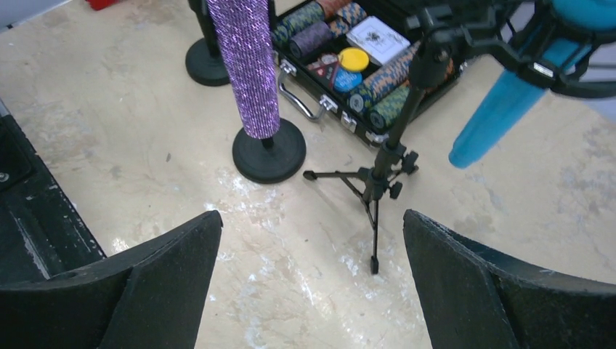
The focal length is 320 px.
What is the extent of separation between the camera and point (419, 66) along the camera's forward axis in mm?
196

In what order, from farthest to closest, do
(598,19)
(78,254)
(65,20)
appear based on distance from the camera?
(65,20) > (78,254) > (598,19)

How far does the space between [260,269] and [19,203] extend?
35.3 centimetres

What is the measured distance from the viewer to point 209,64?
0.529 meters

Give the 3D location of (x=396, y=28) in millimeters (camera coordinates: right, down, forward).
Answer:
(146, -264, 552)

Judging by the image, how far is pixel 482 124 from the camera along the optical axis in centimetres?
27.2

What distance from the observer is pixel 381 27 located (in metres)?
0.550

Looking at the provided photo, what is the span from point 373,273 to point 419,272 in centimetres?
29.0

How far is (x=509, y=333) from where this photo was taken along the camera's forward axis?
6.9 centimetres

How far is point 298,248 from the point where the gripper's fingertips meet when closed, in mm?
279

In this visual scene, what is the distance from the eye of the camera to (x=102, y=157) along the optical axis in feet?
1.552

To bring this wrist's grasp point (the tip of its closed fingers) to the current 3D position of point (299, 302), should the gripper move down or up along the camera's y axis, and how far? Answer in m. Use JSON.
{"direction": "down", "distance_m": 0.128}

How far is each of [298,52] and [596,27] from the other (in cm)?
41.6

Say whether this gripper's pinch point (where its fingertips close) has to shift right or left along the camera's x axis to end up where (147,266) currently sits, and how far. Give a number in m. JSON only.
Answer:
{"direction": "left", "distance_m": 0.044}

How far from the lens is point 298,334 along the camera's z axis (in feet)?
1.235

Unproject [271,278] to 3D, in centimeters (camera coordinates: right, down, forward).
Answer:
(-5.4, 12.7, 40.3)

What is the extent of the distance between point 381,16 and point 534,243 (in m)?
0.443

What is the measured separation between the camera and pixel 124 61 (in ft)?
1.810

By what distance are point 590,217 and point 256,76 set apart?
1.626 feet

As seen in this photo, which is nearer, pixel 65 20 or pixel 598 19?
pixel 598 19

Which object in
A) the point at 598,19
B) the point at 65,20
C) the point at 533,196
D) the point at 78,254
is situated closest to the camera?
the point at 598,19

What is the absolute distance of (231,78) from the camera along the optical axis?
25.7cm

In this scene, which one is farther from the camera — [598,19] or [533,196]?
[533,196]

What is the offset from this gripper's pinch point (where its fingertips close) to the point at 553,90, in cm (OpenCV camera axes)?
(13.9, -7.7, 3.0)

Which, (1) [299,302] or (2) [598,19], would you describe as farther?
(1) [299,302]

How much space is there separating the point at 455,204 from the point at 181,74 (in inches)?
19.27

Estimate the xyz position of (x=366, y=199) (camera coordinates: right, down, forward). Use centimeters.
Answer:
(6.9, 2.7, 41.7)
